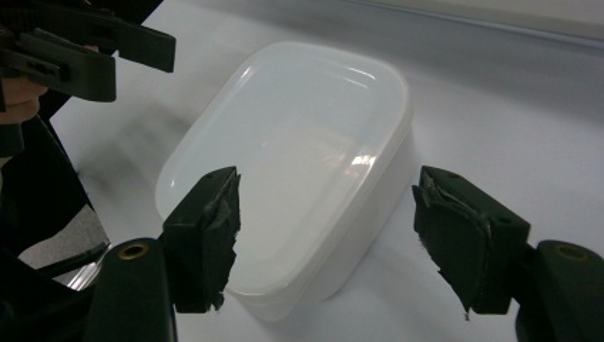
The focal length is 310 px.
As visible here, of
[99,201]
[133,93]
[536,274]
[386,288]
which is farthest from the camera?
[133,93]

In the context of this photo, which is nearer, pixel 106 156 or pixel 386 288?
pixel 386 288

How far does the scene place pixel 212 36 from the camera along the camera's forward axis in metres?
0.346

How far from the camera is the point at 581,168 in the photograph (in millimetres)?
147

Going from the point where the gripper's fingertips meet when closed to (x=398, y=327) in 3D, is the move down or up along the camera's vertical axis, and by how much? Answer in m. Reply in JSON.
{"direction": "down", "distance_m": 0.070}

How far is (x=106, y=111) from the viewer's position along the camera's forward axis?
1.210 feet

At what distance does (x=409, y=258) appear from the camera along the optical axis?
162 mm

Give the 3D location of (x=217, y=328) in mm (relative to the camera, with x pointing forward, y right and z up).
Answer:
(191, -52, -98)

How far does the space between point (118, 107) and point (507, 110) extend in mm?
381

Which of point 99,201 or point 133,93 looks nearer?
point 99,201

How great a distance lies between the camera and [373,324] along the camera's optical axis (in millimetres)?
156

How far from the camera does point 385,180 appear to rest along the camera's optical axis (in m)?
0.186

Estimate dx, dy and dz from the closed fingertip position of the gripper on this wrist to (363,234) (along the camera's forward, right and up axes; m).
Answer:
(0.066, 0.027, -0.030)

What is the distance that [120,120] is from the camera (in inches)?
13.65

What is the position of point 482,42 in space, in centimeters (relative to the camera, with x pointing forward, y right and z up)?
(19.7, 11.6, 8.3)

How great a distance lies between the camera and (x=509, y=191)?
0.156 metres

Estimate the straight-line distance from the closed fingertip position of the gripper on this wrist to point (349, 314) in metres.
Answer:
0.087

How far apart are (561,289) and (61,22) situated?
265mm

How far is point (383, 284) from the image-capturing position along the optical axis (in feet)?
0.532

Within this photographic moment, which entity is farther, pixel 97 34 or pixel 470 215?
pixel 97 34

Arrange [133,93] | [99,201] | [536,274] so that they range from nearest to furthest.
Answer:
1. [536,274]
2. [99,201]
3. [133,93]

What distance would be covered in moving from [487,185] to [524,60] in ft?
0.271

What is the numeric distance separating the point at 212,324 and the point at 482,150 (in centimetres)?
19.1

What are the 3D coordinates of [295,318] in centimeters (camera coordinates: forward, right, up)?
(17.4, -0.3, -8.3)

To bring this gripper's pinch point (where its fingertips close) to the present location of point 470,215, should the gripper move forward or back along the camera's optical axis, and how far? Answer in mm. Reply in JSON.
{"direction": "back", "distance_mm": 41}

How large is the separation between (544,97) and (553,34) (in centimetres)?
3.9
